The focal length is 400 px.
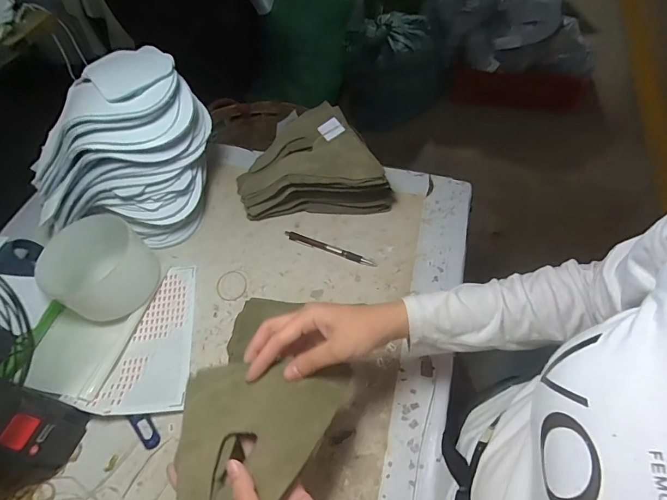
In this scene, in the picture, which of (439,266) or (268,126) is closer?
(439,266)

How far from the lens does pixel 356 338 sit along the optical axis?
0.35 meters

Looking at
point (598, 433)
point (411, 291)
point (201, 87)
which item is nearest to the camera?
point (598, 433)

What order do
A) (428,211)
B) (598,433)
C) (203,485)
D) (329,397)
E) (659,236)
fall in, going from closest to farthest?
(598,433)
(659,236)
(203,485)
(329,397)
(428,211)

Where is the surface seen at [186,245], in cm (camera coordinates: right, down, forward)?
(-22.7, -0.6, 62.2)

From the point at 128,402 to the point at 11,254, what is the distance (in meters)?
0.27

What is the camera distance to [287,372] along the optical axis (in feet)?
1.20

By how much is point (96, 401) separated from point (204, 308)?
166 mm

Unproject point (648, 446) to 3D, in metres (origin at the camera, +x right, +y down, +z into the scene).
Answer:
(0.132, 0.083, 0.169)

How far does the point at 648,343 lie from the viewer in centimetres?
18.9

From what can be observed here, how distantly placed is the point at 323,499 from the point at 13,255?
51.7 centimetres

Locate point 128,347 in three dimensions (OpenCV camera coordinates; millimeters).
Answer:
(-273, 130, 538)

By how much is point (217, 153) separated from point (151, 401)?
0.43 meters

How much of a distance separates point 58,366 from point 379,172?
484 millimetres

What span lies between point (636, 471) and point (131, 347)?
1.785 feet

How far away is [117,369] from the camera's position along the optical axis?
0.52 metres

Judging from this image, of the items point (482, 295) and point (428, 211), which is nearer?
point (482, 295)

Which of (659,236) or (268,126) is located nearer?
(659,236)

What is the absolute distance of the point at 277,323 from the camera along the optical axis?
0.39m

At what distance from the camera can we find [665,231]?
0.727 ft

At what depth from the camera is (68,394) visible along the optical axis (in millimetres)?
487

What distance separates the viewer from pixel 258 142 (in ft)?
4.71

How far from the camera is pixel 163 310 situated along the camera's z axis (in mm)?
569
